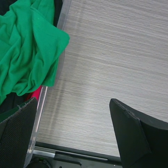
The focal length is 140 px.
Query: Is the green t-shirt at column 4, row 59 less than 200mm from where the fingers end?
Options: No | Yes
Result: Yes
